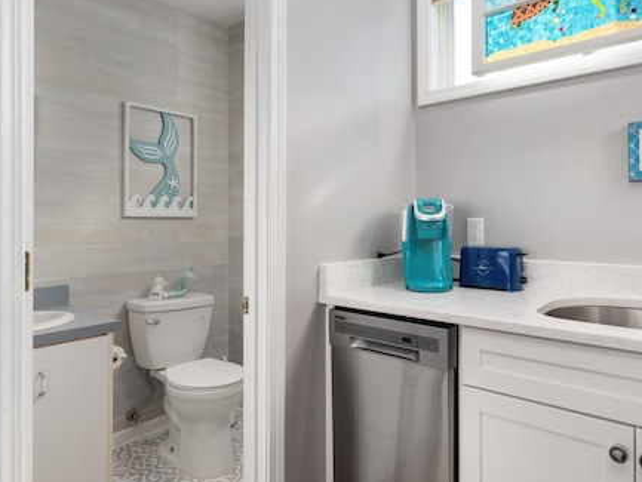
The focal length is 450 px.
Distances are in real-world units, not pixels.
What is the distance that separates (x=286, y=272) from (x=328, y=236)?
237 millimetres

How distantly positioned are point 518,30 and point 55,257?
2425 mm

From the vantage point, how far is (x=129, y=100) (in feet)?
8.86

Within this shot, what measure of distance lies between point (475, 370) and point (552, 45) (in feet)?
4.09

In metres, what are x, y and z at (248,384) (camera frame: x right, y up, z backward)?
(-0.23, -0.47, -1.53)

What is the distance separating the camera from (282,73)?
149 cm

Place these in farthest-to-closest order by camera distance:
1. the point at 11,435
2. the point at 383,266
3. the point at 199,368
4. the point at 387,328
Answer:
the point at 199,368 > the point at 383,266 > the point at 387,328 > the point at 11,435

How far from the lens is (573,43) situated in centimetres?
156

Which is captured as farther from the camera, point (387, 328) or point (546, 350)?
point (387, 328)

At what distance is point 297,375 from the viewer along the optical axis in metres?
1.58

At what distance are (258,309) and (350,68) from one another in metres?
0.99

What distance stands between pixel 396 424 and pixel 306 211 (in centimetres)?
76

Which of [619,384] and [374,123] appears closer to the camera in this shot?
[619,384]

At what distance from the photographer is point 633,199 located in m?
1.47

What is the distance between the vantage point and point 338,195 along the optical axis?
172cm

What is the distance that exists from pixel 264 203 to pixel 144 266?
1.58 m

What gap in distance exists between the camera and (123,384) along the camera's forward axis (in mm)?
2735

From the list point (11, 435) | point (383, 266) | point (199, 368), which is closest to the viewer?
point (11, 435)

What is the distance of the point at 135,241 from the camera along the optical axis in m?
2.74

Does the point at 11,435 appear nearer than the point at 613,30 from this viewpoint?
Yes

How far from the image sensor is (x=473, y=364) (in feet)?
4.13

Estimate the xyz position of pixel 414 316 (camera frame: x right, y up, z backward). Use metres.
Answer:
(0.29, -0.23, -1.36)

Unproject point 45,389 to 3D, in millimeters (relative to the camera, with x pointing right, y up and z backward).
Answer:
(-1041, -562, -1832)
